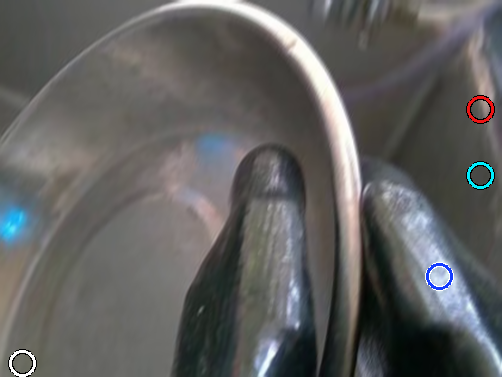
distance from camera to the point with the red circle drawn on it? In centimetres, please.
That's 24.2 cm.
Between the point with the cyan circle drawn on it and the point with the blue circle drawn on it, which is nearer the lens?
The point with the blue circle drawn on it is closest.
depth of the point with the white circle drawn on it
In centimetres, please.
18.5 cm from the camera.
